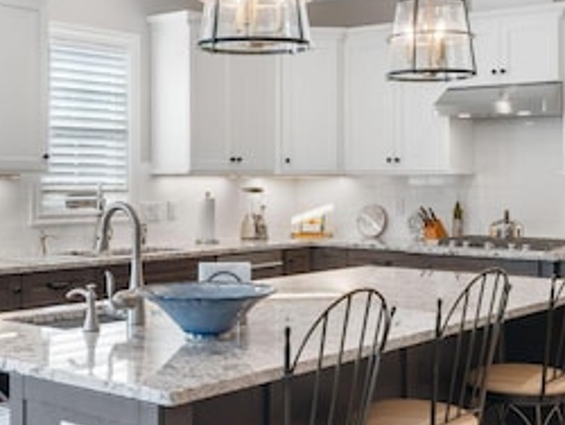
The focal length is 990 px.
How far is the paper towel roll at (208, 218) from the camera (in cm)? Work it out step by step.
Edge pixels: (207, 191), (207, 245)
Actual size: about 35.3 cm
Size in the image = 245 - 191 = 54 px
Depth = focal length * actual size / size in the image = 990 * 35.3 / 54 = 647.2 cm
